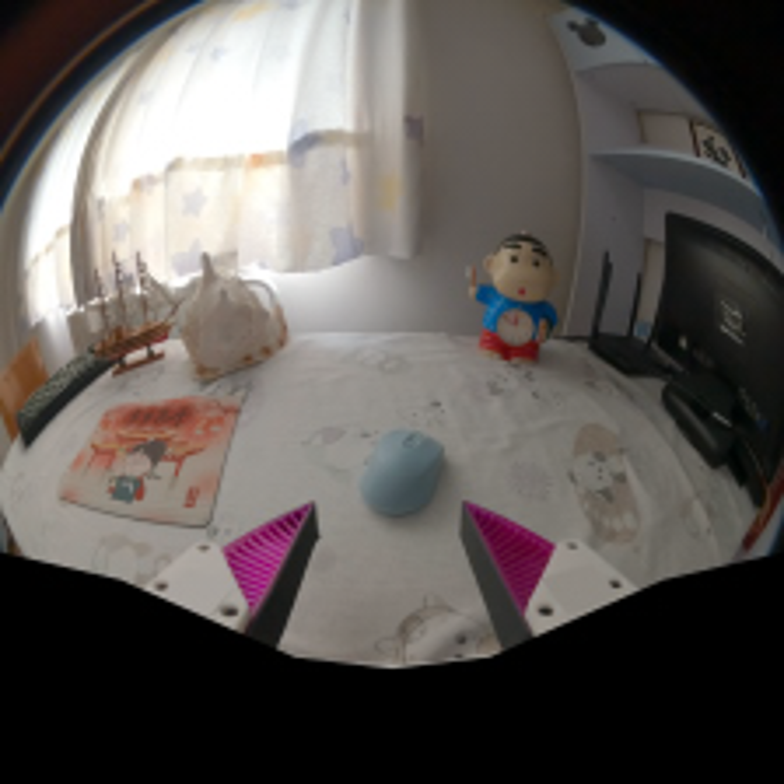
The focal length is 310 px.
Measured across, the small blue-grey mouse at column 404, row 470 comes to 2.4 in.
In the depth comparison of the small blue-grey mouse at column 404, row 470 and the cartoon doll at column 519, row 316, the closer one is the small blue-grey mouse.
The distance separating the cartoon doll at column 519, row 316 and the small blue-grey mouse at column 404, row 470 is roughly 13.5 in.
